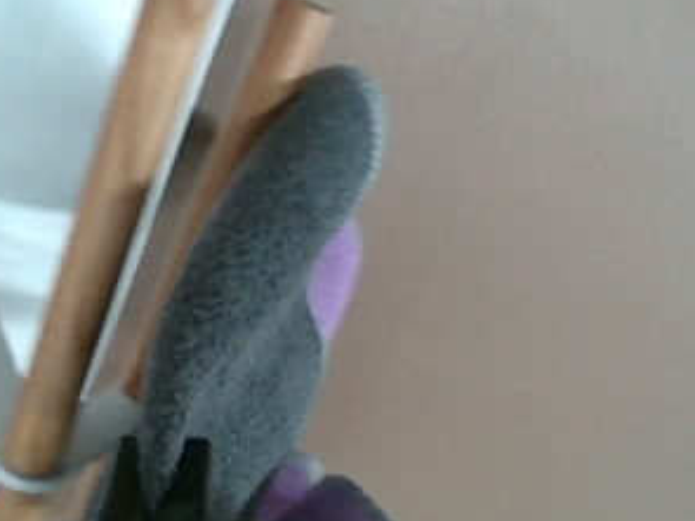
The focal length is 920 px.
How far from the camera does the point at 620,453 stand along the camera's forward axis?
1.951 ft

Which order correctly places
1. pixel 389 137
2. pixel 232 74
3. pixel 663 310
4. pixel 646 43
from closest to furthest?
pixel 232 74, pixel 389 137, pixel 646 43, pixel 663 310

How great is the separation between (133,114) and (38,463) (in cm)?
8.5

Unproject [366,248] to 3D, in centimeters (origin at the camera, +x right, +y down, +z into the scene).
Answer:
(0.7, -0.6, 40.9)

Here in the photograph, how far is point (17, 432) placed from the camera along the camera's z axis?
0.673 ft

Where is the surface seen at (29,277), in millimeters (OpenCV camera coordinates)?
(-118, 6, 328)

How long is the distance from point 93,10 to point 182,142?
6.3 centimetres

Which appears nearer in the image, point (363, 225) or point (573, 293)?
point (363, 225)

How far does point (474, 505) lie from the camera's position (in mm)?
546

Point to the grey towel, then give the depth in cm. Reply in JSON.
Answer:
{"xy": [248, 274], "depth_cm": 16.9}

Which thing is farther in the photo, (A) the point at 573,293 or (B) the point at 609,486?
(B) the point at 609,486

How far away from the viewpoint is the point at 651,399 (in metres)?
0.581

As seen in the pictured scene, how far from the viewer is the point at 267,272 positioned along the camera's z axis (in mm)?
173

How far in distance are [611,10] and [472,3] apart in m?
0.076

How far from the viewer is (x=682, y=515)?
672 millimetres

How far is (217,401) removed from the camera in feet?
0.551

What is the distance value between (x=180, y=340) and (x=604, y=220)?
35.8 centimetres

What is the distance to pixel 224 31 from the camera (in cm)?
32.1
